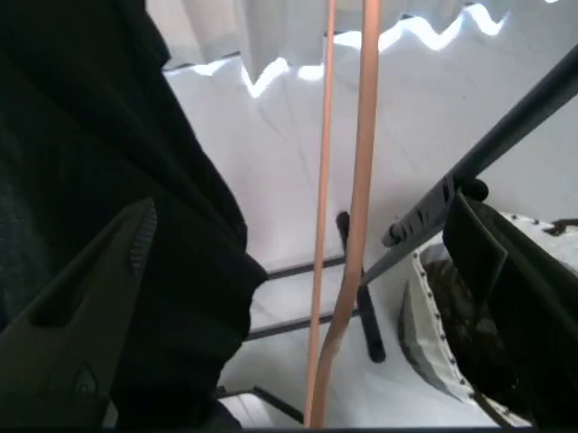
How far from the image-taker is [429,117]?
1176mm

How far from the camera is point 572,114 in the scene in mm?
1188

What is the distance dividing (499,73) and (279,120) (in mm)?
690

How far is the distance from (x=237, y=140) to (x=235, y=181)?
0.12 metres

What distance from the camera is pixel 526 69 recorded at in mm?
1215

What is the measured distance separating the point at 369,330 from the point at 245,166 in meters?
0.56

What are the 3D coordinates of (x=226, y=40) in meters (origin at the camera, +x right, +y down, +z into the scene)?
(-0.181, -0.516, 1.130)

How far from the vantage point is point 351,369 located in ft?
3.30

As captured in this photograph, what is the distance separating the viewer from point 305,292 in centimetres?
105.6

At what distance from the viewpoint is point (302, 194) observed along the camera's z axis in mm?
1111

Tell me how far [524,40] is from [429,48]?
0.30 metres

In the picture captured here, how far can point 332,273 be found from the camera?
42.08 inches

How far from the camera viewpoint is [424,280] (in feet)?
2.04

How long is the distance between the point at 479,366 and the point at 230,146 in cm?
89.3

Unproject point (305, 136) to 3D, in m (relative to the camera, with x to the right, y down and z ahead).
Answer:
(0.047, -0.234, 1.148)

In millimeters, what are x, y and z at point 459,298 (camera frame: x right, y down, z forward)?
(440, 214, 1021)

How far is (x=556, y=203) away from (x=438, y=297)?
18.17 inches

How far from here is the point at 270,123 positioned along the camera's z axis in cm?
116.2
